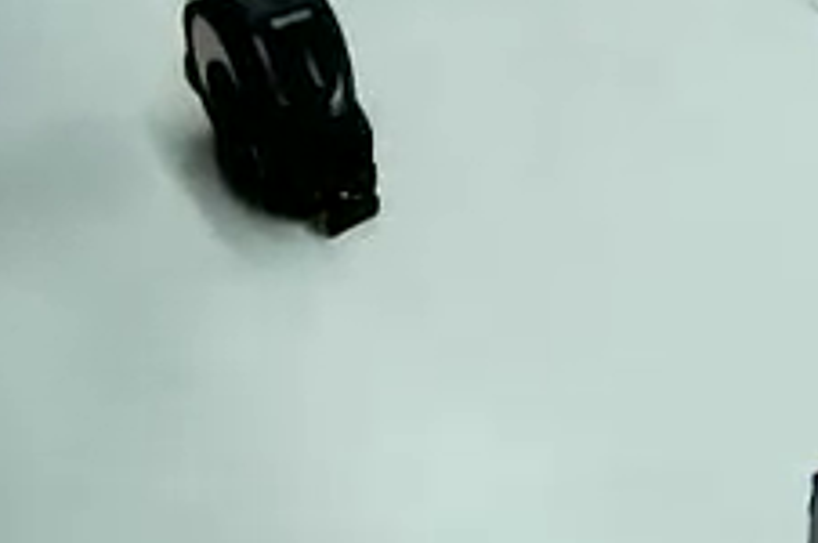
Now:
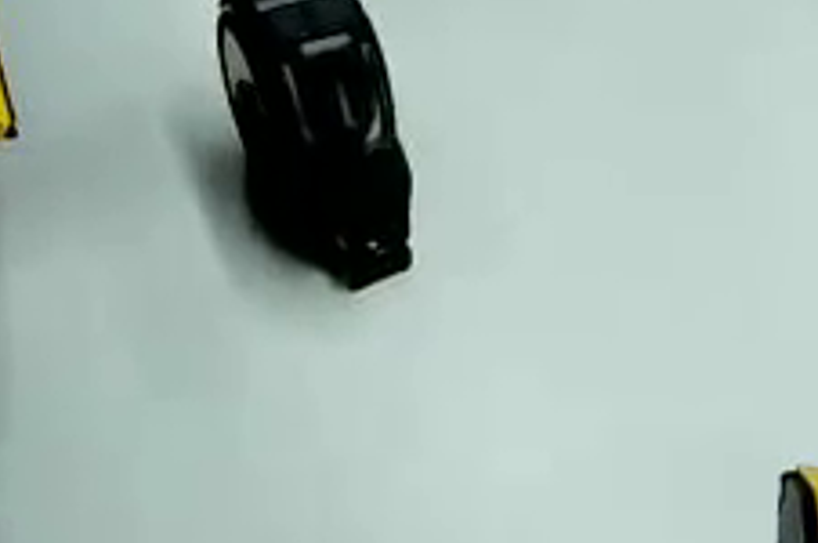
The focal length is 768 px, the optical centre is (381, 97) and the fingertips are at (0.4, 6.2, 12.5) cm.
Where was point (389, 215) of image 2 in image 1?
[357, 166]
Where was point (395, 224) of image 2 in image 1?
[363, 174]
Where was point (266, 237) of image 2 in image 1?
[243, 200]
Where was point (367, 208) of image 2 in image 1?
[336, 162]
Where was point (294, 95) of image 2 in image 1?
[267, 65]
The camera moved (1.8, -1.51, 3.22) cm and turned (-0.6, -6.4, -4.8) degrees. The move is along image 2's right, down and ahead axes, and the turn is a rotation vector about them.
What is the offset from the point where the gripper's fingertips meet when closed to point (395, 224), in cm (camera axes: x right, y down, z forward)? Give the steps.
In image 1: (363, 174)
Lens distortion: small
Without the rotation = (363, 174) rotated by (0.6, 6.4, 4.8) degrees = (443, 168)
Shift in y = 168 - 224 = -56 px
Pixels from centre = 168 - 97 = 71 px
Depth = (focal length · move down - pixels from centre · move ahead) / shift = (768 · (-1.51) - 71 · 3.22) / (-56) = (-1159.68 - 228.62) / (-56) = -1388.3 / (-56) = 24.8 cm
Right of the camera = (x - centre x) · depth / focal length = (395 - 381) · 24.8 / 768 = 0.5 cm
Down from the camera = (y - centre y) · depth / focal length = (224 - 97) · 24.8 / 768 = 4.1 cm
From the fingertips = (right, down, depth) - fingertips = (0.5, 4.1, 24.8) - (0.4, 6.2, 12.5) = (0.1, -2.1, 12.3) cm
Between the fingers? no
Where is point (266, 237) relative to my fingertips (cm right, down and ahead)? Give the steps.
In image 1: (243, 200)
Lens distortion: small
Without the rotation = (243, 200) rotated by (0.6, 6.4, 4.8) degrees = (323, 182)
Shift in x = 323 - 266 = 57 px
Pixels from centre = 323 - 381 = -58 px
Depth = (focal length · move right - pixels from centre · move ahead) / shift = (768 · 1.8 - (-58) · 3.22) / 57 = (1382.4 - (-186.76)) / 57 = 1569.16 / 57 = 27.5 cm
Right of the camera = (x - centre x) · depth / focal length = (266 - 381) · 27.5 / 768 = -4.1 cm
Down from the camera = (y - centre y) · depth / focal length = (237 - 97) · 27.5 / 768 = 5.0 cm
From the fingertips = (right, down, depth) - fingertips = (-4.1, 5.0, 27.5) - (0.4, 6.2, 12.5) = (-4.5, -1.2, 15.0) cm
Between the fingers? no
